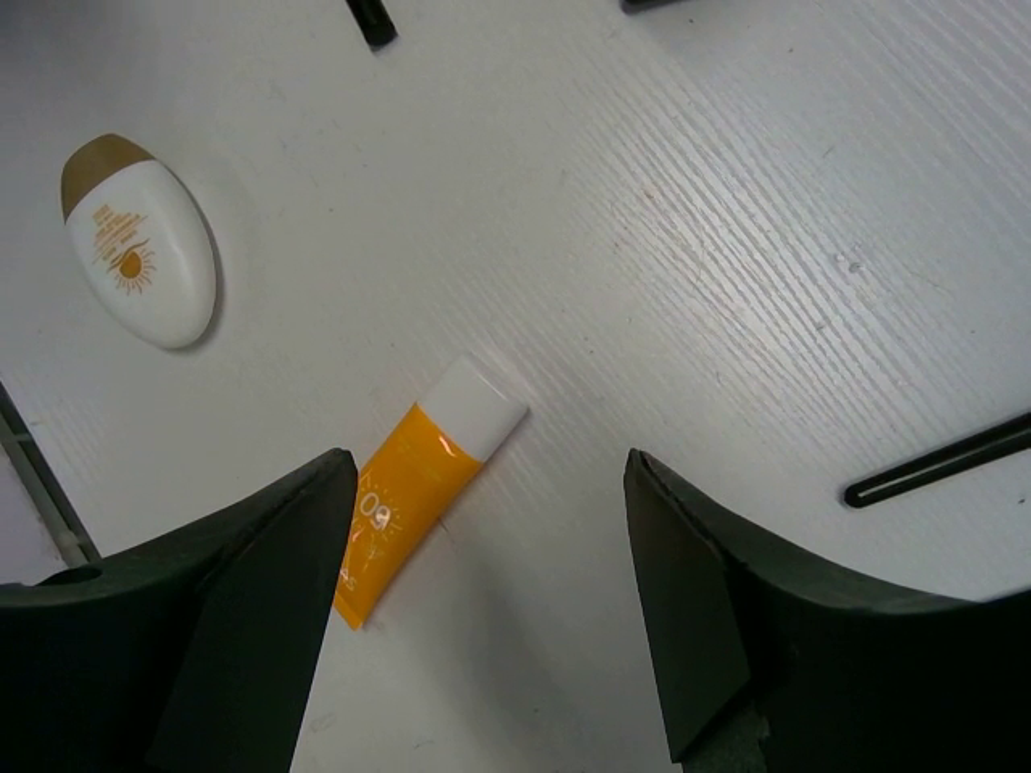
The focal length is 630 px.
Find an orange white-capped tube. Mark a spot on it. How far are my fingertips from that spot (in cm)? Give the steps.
Where the fingertips would meet: at (489, 466), depth ≈ 14.9 cm
Orange white-capped tube: at (453, 430), depth ≈ 23.2 cm
Ahead = object depth - fingertip depth = 23.2 - 14.9 = 8.3 cm
Right of the fingertips ≈ -1.7 cm
Down from the fingertips ≈ -0.4 cm
Total distance = √(ahead² + right² + down²) = √(8.3² + (-1.7)² + (-0.4)²) = 8.5 cm
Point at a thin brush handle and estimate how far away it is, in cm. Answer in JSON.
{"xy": [914, 475], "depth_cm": 19.9}
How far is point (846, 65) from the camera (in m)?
0.212
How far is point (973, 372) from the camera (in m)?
0.201
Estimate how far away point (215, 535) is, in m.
0.093
